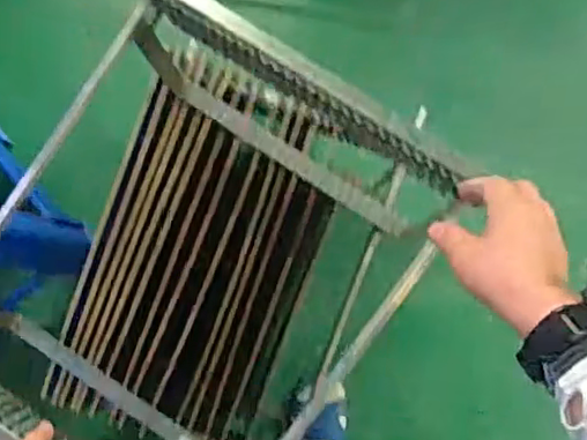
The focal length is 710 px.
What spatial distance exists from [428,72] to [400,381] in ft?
1.969

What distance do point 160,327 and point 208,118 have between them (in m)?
0.294

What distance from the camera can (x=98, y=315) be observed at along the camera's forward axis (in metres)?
0.945

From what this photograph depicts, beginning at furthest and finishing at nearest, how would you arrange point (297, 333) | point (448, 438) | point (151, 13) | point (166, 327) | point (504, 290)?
point (448, 438), point (297, 333), point (166, 327), point (151, 13), point (504, 290)

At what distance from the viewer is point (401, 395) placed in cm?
137.3

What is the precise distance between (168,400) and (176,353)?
64 millimetres

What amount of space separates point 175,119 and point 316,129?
0.628 ft

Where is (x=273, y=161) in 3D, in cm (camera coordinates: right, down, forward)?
(-2.9, -7.8, 97.4)

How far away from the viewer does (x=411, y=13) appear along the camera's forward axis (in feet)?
4.827

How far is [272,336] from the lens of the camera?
955 mm

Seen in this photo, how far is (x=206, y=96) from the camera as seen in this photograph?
38.39 inches

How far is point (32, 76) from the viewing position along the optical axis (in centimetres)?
157.9

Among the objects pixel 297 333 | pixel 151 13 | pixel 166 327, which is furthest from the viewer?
pixel 297 333

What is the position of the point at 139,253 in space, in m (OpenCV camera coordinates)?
(-0.212, 0.046, 0.957)

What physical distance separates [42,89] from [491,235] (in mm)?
1306

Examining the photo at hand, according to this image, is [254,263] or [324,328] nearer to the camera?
[254,263]

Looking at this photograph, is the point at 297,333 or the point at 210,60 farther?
the point at 297,333

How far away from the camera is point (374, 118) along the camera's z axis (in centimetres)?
71.5

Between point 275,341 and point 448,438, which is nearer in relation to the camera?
point 275,341

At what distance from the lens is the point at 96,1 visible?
1559 millimetres

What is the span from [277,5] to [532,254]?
1.178m

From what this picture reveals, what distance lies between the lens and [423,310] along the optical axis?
52.94 inches

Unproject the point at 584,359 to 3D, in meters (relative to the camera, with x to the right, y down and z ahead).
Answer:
(0.175, 0.087, 0.456)
